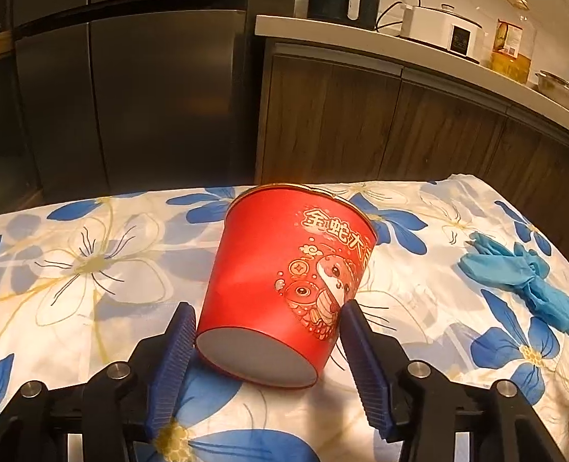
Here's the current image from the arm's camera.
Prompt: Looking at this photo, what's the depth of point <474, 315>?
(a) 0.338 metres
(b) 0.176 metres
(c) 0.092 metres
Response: (b)

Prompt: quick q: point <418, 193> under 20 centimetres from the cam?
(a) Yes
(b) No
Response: (b)

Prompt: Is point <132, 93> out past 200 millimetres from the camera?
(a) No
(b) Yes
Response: (b)

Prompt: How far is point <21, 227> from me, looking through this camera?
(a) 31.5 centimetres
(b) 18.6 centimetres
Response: (b)

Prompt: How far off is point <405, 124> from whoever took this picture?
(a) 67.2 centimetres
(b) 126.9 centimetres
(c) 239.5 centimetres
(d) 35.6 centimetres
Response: (a)

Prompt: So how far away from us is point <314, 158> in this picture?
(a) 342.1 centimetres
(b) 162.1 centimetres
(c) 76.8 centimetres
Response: (c)

